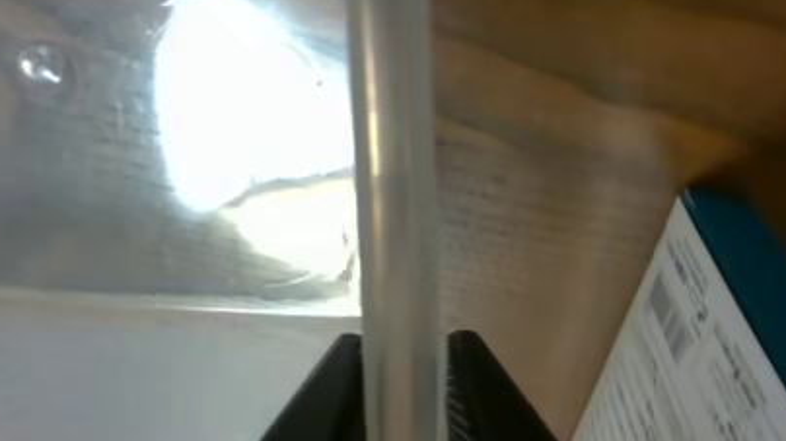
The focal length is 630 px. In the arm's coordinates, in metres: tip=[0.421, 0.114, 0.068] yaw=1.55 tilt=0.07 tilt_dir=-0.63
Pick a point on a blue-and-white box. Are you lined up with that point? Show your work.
Blue-and-white box: at (738, 368)
Going straight down, the gripper lands at: (412, 139)
Error right in the image ≈ 0.067 m
Error up in the image ≈ -0.023 m
Image right, in the arm's axes = (cos(yaw), sin(yaw)) = (cos(1.55), sin(1.55)) = (0.021, 1.000)
Image up, in the arm's axes = (-sin(yaw), cos(yaw)) = (-1.000, 0.021)
Move = error right × image right + error up × image up = 0.067 × (0.021, 1.000) + (-0.023) × (-1.000, 0.021) = (0.024, 0.067) m
Goal = tip + move = (0.421, 0.114) + (0.024, 0.067) = (0.445, 0.181) m
Distance to move = √(0.024² + 0.067²) = 0.071 m
Lined up (within 0.02 m)? 0.071 ≥ 0.02, so no
